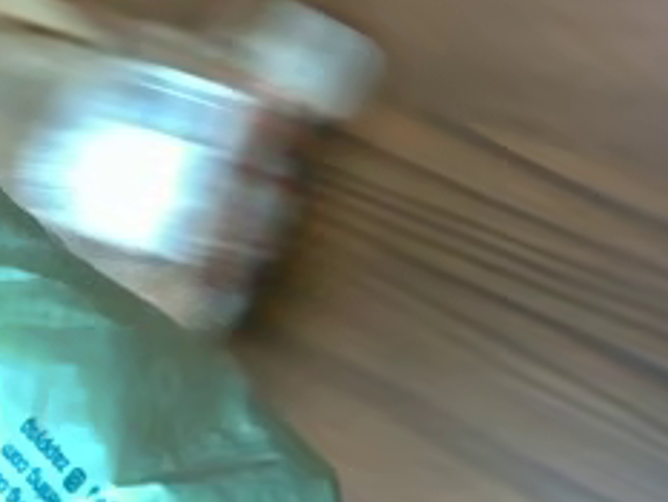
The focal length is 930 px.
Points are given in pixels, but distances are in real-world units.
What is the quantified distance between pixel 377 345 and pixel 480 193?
0.150 feet

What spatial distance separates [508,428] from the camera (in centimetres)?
21.6

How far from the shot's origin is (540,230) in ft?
0.669

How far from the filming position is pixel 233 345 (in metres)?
0.256

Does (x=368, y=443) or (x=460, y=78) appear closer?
(x=460, y=78)

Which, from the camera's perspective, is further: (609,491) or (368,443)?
(368,443)

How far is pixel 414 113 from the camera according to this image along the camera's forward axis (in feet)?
0.703

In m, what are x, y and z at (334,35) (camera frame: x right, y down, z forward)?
(-0.001, -0.049, 0.221)

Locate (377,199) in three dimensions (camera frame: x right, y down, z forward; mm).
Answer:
(9, -12, 223)

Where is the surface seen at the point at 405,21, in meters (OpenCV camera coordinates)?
(0.014, -0.049, 0.211)

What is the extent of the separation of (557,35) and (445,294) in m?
0.059

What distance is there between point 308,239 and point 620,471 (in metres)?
0.086

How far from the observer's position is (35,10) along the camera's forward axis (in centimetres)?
27.6

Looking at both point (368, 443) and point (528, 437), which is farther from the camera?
point (368, 443)

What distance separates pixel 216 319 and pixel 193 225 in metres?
0.033

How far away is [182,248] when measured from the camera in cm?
23.5

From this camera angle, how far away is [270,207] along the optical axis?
0.240m

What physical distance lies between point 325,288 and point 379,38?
0.201 feet

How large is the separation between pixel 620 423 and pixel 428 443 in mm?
44

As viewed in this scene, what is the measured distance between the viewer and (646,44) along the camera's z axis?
0.187 meters

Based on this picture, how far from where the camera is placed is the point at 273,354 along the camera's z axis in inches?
9.80
